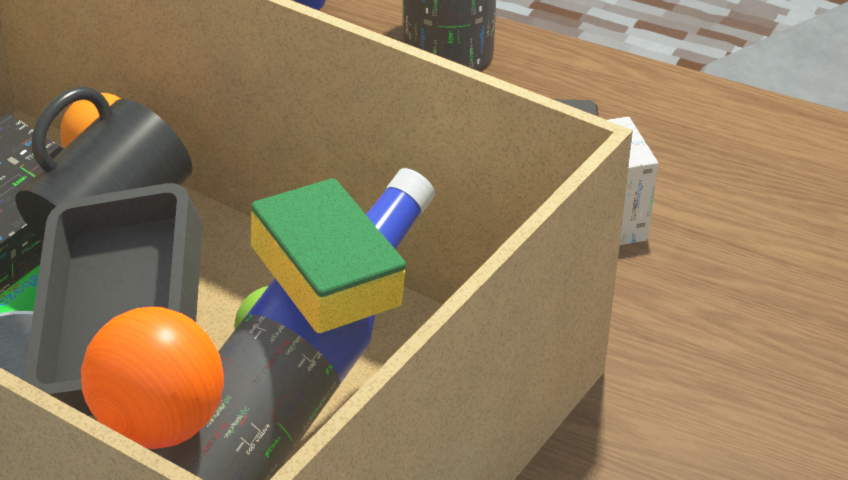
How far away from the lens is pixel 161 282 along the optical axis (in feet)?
3.498

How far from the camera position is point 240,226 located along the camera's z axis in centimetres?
130.7

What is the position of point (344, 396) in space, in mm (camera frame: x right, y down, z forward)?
(-57, 113, 1160)

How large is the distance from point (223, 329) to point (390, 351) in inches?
5.06

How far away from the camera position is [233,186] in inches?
51.51

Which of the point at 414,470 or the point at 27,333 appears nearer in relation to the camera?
the point at 414,470

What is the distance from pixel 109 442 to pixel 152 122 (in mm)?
389

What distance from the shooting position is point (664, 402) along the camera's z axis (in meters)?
1.164

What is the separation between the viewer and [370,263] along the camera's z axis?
0.985m

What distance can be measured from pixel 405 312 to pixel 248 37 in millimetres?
240

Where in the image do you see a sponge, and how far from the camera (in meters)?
(327, 254), 0.988 meters

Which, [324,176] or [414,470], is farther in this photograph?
[324,176]

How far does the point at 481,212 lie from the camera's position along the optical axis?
1.157 meters

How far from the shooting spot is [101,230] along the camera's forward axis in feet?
3.628

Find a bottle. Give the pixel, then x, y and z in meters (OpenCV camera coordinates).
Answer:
[286, 366], at (-0.085, 0.079, 0.997)

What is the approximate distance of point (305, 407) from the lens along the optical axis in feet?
3.296

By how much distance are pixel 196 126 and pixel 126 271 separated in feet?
0.797

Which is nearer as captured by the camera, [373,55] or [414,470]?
[414,470]

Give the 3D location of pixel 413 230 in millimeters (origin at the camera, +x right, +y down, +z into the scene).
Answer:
(-8, -7, 1211)
